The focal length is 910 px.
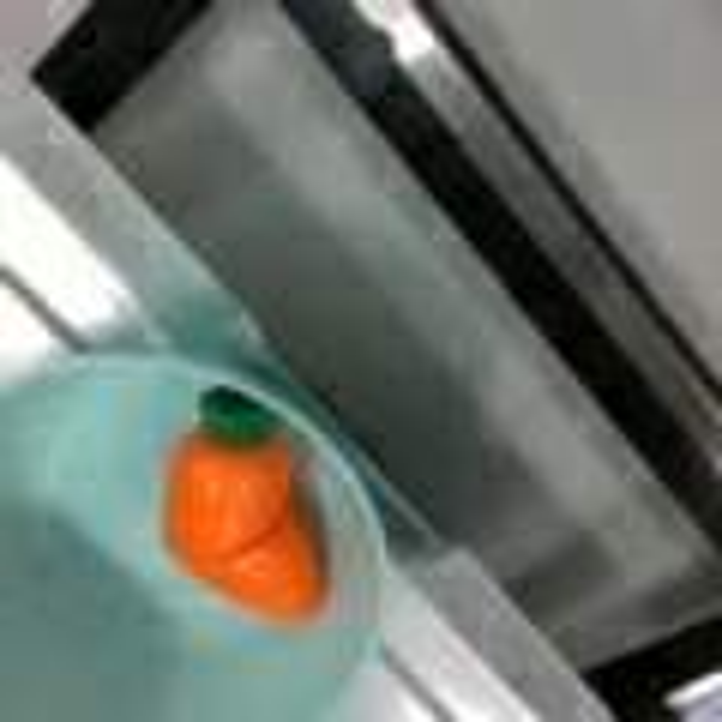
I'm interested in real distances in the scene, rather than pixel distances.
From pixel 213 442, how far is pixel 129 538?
0.068 m

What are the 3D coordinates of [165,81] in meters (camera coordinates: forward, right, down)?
(0.297, -0.072, -0.099)

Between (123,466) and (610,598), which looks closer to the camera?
(123,466)

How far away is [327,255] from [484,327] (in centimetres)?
6.2

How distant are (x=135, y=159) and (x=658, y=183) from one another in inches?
7.05

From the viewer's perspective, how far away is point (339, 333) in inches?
13.29

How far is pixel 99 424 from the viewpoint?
279 mm

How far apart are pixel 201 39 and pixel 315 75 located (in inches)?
1.57

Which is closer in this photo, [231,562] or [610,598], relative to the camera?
[231,562]

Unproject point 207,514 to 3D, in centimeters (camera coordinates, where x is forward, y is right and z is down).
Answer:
(25.1, -5.0, 3.5)

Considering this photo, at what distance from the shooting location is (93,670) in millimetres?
290

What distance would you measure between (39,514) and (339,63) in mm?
165

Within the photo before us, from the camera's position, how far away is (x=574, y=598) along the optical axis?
365 millimetres

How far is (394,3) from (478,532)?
0.651 feet

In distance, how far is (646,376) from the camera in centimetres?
28.7

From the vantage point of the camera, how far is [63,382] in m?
0.255

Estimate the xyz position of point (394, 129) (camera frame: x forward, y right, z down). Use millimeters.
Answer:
(265, 1, -75)

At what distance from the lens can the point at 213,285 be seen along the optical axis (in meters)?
0.262

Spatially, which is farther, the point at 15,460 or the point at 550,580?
the point at 550,580

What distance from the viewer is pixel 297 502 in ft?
0.922

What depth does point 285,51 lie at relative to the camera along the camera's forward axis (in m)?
0.300
